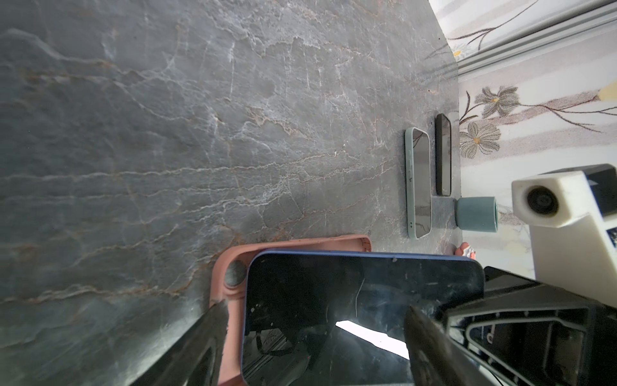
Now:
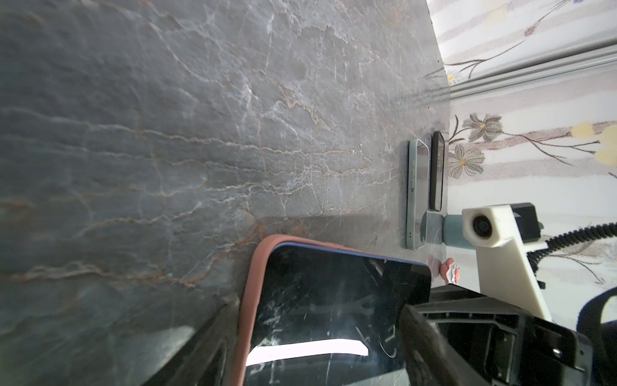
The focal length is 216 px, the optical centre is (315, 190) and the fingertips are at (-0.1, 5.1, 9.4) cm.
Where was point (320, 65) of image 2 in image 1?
[290, 78]
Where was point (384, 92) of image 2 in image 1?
[369, 87]
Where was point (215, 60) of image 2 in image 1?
[179, 99]
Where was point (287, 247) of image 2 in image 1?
[268, 255]
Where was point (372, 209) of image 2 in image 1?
[362, 205]
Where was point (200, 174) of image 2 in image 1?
[174, 200]
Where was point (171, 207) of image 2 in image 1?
[150, 232]
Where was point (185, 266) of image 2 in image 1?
[169, 278]
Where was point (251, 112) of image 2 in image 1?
[219, 137]
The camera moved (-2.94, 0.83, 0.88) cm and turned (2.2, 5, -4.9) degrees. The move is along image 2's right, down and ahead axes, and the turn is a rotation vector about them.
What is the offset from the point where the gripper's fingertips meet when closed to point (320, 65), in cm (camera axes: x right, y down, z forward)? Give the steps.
Match in image 1: (290, 78)
Lens distortion: small
Without the rotation = (290, 78) rotated by (-2.2, -5, 4.9) degrees = (281, 85)
Disparity in x = 281 - 320 = -39 px
Pixels from centre = 281 - 315 = -34 px
Depth = (focal length * move right - pixels from centre * move ahead) / disparity = (216 * (-2.94) - (-34) * 0.88) / (-39) = (-635.04 - (-29.92)) / (-39) = -605.12 / (-39) = 15.5 cm
Right of the camera ≈ 0.4 cm
Down from the camera ≈ -8.4 cm
From the fingertips = (right, down, depth) - fingertips = (0.4, -8.4, 15.5) - (-0.1, 5.1, 9.4) = (0.5, -13.5, 6.1) cm
Would closing now pinch that exact spot? no
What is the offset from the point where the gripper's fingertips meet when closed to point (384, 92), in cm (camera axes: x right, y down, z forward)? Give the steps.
Match in image 1: (369, 87)
Lens distortion: small
Without the rotation = (369, 87) rotated by (-2.2, -5, 4.9) degrees = (357, 103)
Disparity in x = 357 - 384 = -27 px
Pixels from centre = 357 - 315 = 42 px
Depth = (focal length * move right - pixels from centre * move ahead) / disparity = (216 * (-2.94) - 42 * 0.88) / (-27) = (-635.04 - 36.96) / (-27) = -672 / (-27) = 24.9 cm
Right of the camera ≈ 7.9 cm
Down from the camera ≈ -10.5 cm
From the fingertips = (right, down, depth) - fingertips = (7.9, -10.5, 24.9) - (-0.1, 5.1, 9.4) = (8.0, -15.6, 15.5) cm
Would closing now pinch that exact spot? no
